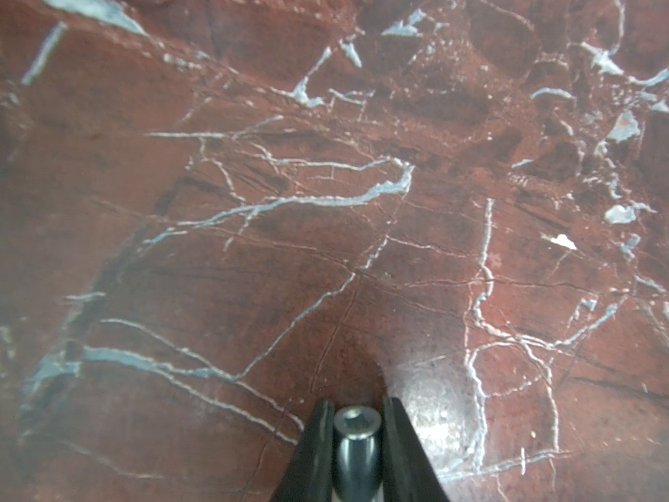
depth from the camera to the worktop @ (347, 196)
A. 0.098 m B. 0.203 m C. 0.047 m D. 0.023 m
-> A
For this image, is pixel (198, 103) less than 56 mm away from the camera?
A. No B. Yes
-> A
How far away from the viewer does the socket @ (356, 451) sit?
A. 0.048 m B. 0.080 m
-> B
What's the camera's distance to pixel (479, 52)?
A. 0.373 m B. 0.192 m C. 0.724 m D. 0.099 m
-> D
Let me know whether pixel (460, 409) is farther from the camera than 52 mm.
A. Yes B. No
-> A
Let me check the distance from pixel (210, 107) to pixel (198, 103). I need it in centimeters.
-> 0.4 cm
